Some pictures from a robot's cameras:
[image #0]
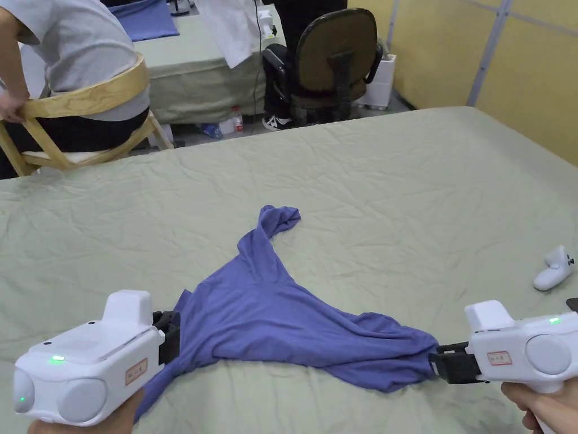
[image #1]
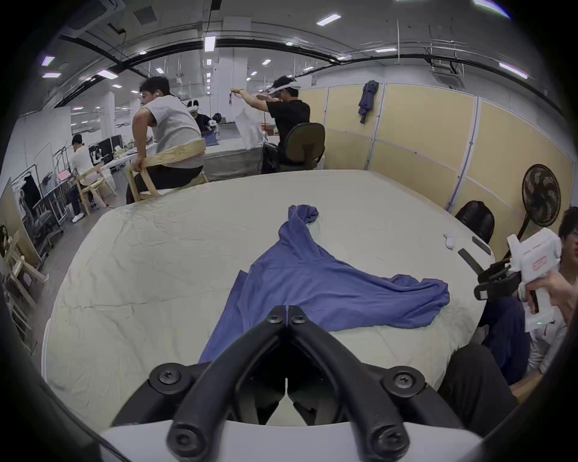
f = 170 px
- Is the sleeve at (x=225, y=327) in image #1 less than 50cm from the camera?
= yes
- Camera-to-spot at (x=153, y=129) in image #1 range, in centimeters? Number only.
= 66.3
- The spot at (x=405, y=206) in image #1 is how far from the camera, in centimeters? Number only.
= 76.3
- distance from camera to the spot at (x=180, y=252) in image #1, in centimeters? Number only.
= 43.4
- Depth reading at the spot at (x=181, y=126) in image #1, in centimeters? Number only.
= 76.3
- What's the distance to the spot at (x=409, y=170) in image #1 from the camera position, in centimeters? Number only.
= 123.1
